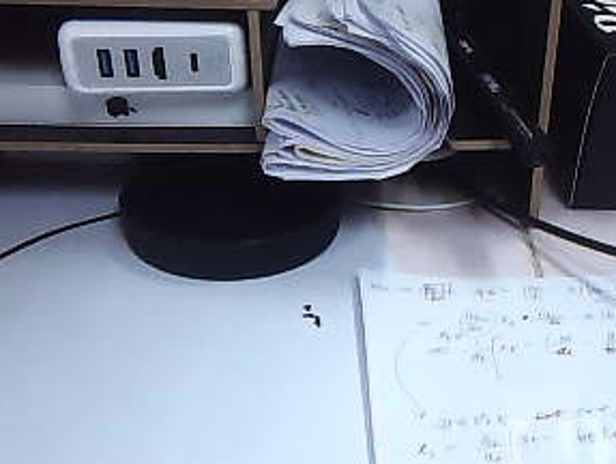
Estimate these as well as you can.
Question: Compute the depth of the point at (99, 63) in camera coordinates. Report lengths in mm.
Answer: 433 millimeters

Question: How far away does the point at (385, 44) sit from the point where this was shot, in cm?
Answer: 38.2 centimeters

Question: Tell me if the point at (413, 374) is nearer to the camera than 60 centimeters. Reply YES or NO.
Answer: YES

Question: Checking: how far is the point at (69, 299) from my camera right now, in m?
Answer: 0.415 meters

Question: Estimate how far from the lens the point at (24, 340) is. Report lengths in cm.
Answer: 39.0 centimeters

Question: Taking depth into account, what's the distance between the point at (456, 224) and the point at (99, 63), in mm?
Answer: 175 millimeters

